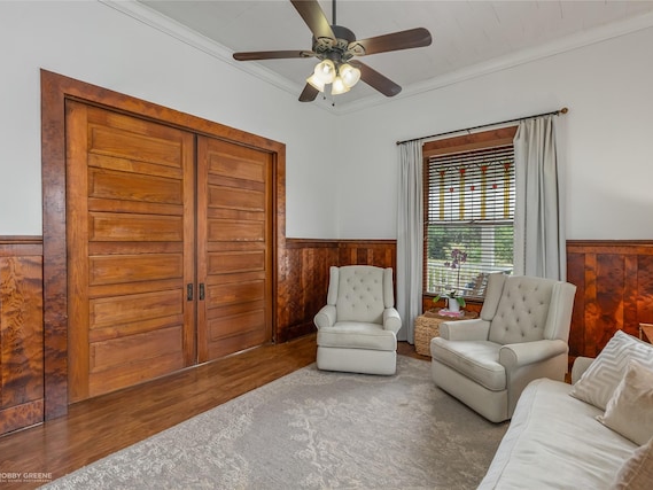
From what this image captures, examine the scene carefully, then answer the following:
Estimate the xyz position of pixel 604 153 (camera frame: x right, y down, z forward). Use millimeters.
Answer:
(2578, -851, 3093)

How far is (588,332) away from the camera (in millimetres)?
3225

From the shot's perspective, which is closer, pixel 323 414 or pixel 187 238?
pixel 323 414

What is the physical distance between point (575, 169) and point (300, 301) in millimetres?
3368

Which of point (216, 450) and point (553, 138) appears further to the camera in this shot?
point (553, 138)

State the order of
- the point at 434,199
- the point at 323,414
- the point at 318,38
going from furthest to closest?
the point at 434,199 → the point at 323,414 → the point at 318,38

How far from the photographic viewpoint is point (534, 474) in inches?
47.0

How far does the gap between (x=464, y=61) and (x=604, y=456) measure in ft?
12.2

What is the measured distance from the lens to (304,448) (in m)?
2.09

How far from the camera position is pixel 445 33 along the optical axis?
3.19 m

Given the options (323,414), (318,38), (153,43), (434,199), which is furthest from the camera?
(434,199)

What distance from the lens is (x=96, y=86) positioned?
2.67 metres

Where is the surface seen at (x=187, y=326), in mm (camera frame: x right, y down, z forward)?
(-1359, 801, 3397)

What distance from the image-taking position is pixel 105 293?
2842mm

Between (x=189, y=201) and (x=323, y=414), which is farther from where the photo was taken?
(x=189, y=201)

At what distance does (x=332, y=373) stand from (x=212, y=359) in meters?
1.29

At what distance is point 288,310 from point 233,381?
1340mm

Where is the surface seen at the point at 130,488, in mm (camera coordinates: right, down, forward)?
(-999, 1242, 1775)

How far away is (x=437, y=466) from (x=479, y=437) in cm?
44

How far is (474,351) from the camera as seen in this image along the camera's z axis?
8.45ft

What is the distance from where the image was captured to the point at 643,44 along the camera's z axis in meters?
2.91

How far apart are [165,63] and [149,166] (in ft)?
3.05

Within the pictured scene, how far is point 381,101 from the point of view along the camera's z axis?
14.9 feet
